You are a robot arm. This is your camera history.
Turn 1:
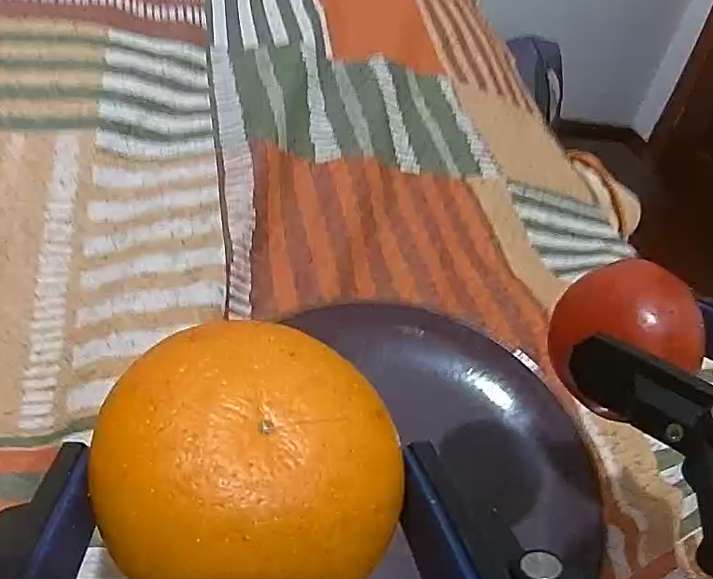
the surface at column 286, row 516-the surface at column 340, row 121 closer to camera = The surface at column 286, row 516.
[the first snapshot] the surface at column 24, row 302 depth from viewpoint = 24.9 cm.
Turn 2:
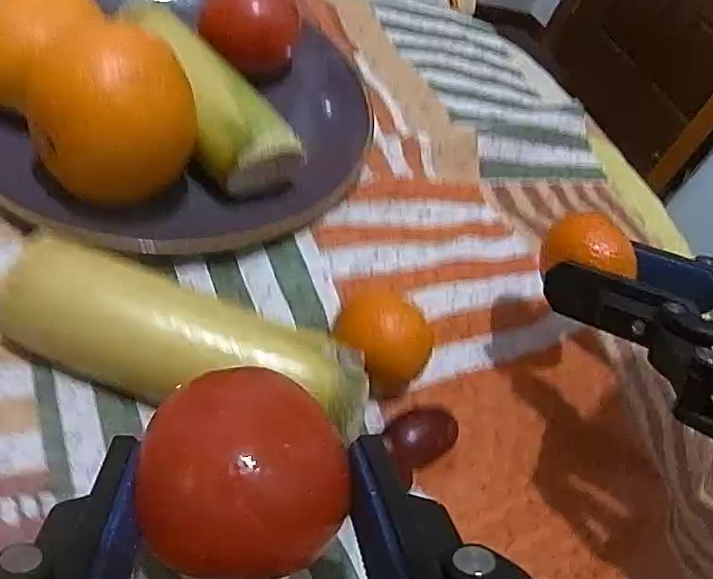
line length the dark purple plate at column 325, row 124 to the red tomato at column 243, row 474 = 19.7 cm.
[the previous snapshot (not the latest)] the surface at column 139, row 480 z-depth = 9.0 cm.
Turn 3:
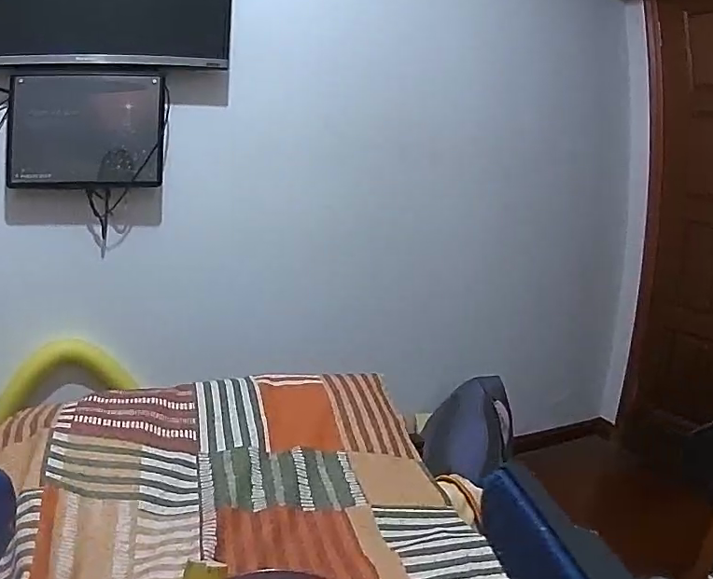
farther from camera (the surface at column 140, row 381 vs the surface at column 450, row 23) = The surface at column 450, row 23.
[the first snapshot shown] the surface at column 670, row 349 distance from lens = 14.1 cm.
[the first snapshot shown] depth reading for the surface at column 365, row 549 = 9.8 cm.
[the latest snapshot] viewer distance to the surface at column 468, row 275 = 191.4 cm.
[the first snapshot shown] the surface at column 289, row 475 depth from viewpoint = 9.3 cm.
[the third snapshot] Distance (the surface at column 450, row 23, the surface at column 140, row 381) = 147.2 cm.
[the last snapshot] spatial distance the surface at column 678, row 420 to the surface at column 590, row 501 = 52.3 cm.
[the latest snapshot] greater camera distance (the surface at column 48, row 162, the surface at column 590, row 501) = The surface at column 590, row 501.
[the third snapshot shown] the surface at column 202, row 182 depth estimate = 147.3 cm.
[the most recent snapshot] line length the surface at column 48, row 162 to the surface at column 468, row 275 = 133.9 cm.
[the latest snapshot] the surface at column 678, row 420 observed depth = 201.7 cm.
